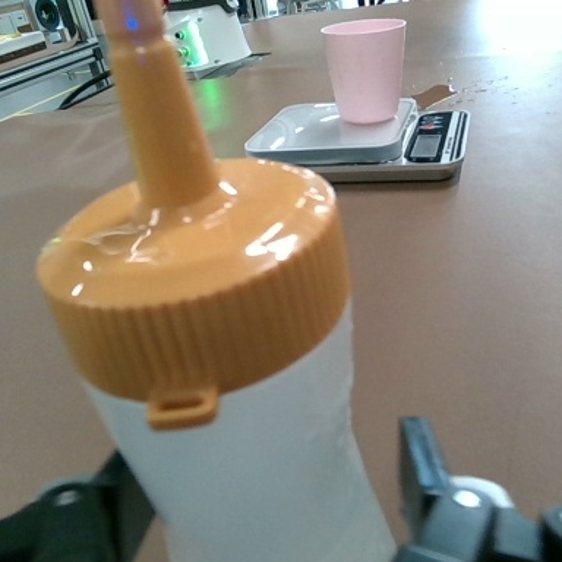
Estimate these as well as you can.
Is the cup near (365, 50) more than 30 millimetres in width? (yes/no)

yes

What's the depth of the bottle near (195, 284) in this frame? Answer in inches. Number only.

3

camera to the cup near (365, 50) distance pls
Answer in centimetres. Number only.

48

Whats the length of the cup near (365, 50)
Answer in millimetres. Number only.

101

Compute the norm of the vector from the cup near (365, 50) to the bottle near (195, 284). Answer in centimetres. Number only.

44

